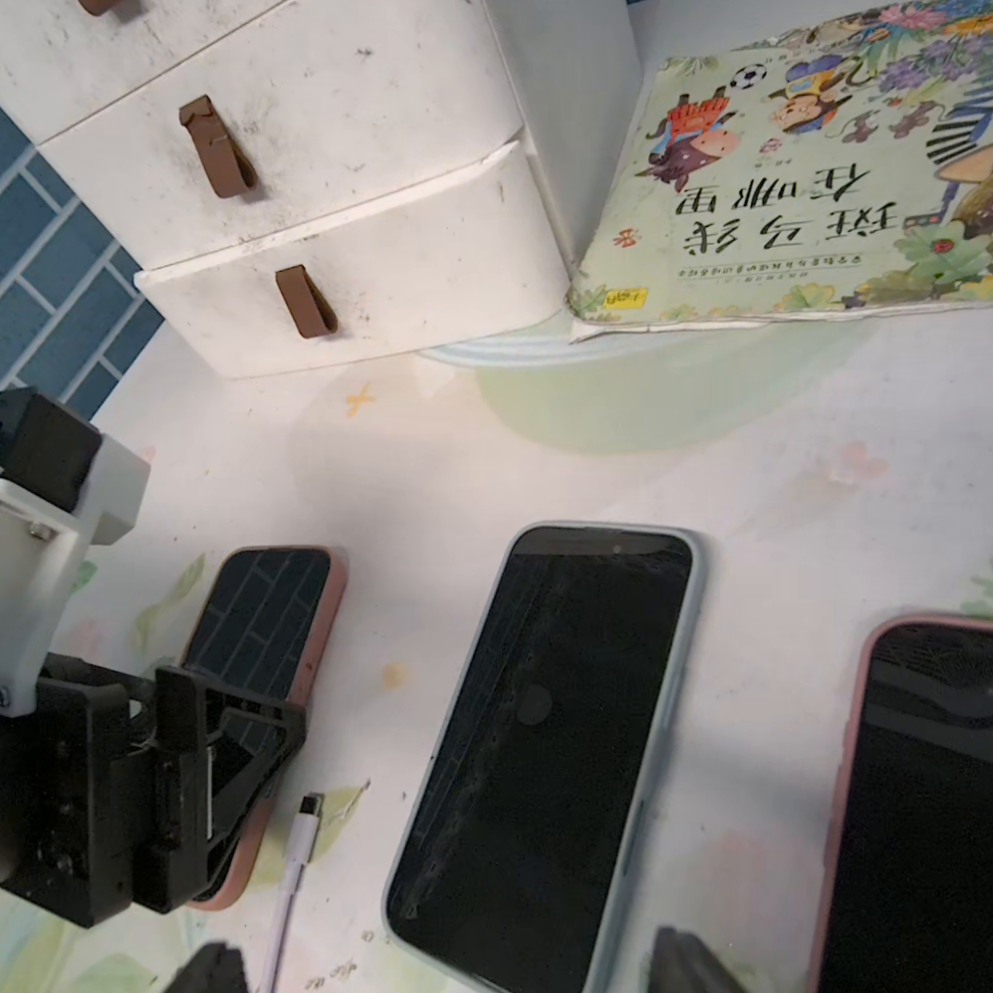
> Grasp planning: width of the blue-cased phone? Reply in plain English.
The width across the blue-cased phone works out to 7.3 cm.
